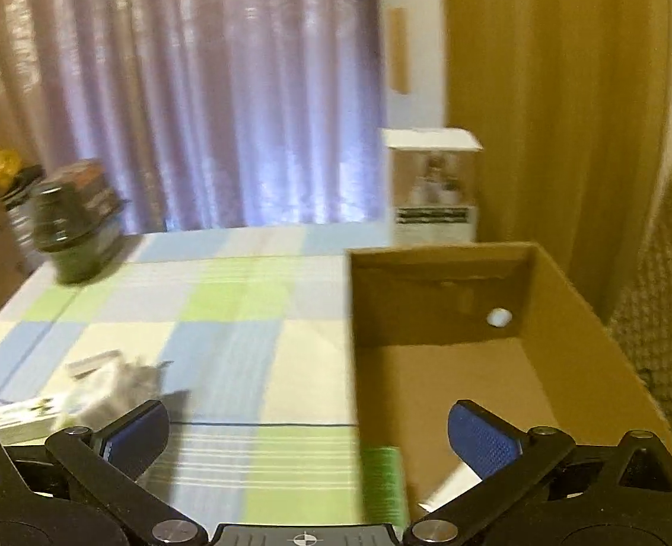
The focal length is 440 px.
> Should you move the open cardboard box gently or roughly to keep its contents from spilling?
Gently
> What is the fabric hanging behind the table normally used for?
It is a curtain, normally used to cover a window and block light or give privacy.
> Which sits closer to the camera, the cardboard box seen at <573, 326> or the surface at <625, 347>, in this frame? Answer in a sentence.
Pretty sure it's the cardboard box seen at <573, 326>.
> Range to the surface at <366, 75>? (in inches) Answer in a sentence.
I'd estimate 56.1 in.
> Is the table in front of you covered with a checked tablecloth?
Yes, the table is covered with a checked tablecloth.
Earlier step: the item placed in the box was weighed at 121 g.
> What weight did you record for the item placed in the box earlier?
121 g
> Please determine how far apart the cardboard box seen at <573, 326> and the surface at <599, 326> are. (in inches) Answer in a sentence.
The distance is about 1.9 in.
> Report the depth value at the surface at <315, 490>. (in inches) Tell me briefly.
13.9 in from the camera.
